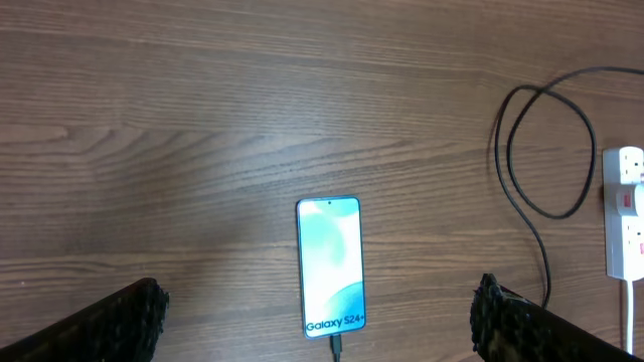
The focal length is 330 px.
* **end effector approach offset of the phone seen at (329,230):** 24.1 cm.
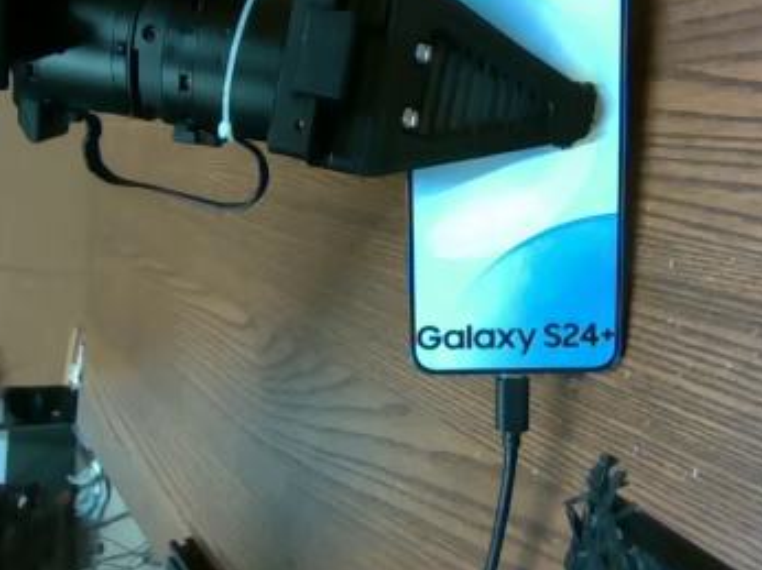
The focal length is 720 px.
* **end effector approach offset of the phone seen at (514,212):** 17.5 cm.
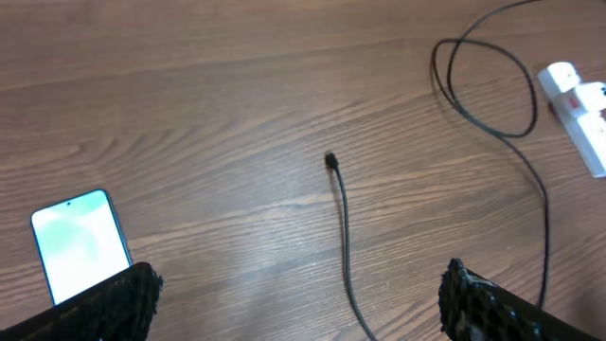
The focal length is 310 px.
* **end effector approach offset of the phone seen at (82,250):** 17.6 cm.
